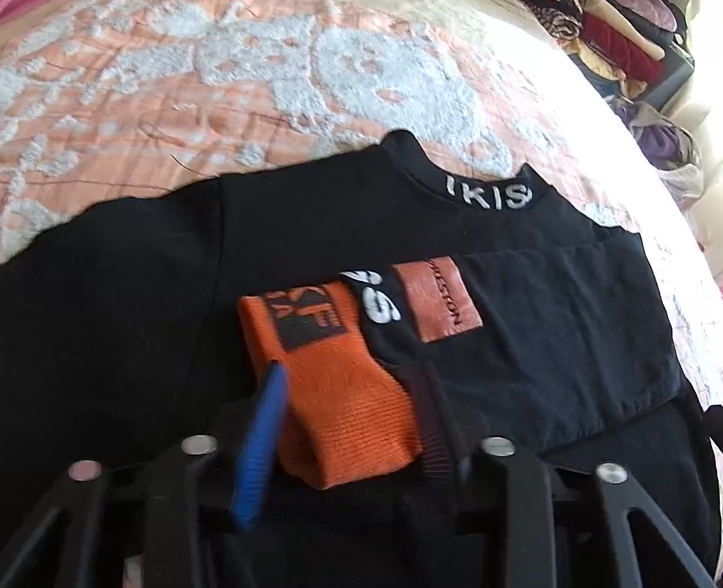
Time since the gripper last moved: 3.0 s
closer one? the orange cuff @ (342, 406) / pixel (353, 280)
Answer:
orange cuff @ (342, 406)
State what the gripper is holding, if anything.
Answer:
Nothing clearly held
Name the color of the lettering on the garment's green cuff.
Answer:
The cuff is orange, with dark lettering
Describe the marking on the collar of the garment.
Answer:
White capital letters
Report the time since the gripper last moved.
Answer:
3.0 s
